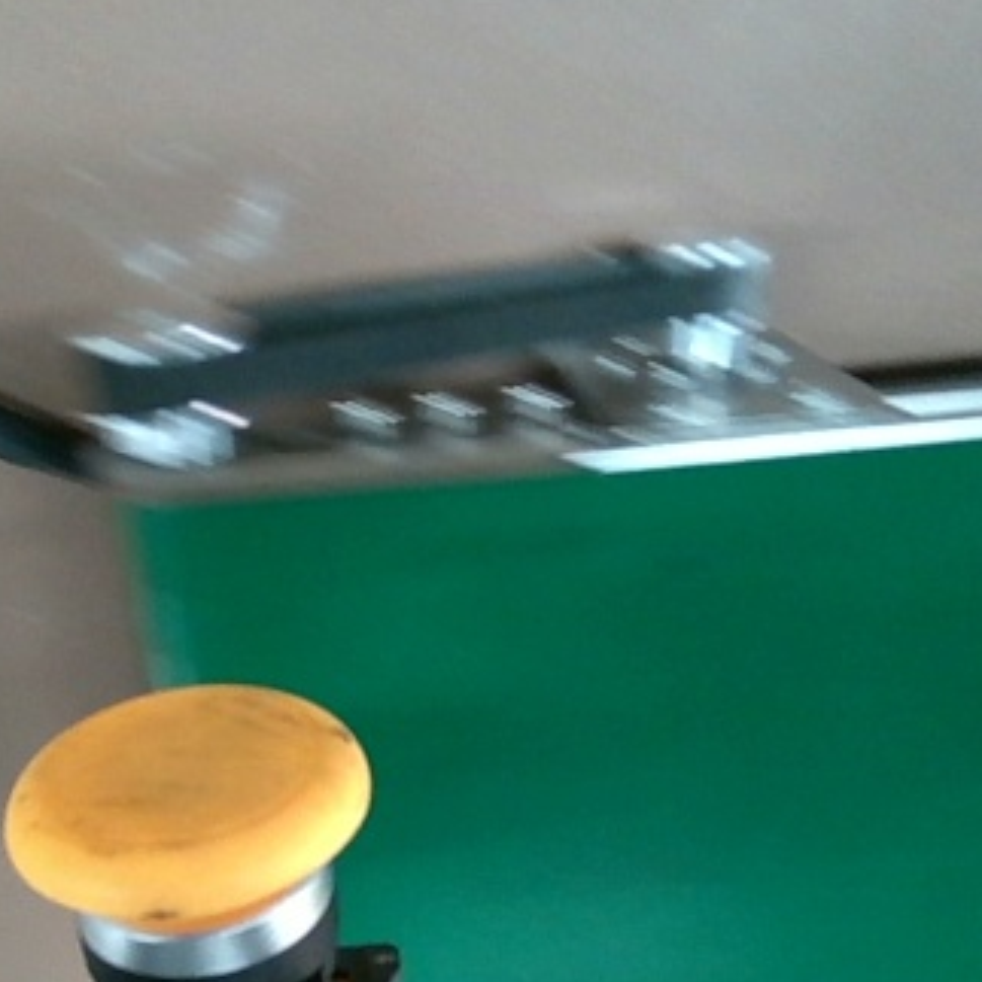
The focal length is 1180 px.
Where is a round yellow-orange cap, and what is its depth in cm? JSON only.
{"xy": [180, 807], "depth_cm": 11.9}
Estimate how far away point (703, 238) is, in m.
0.247
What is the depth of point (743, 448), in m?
0.195
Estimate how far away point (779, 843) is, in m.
0.233
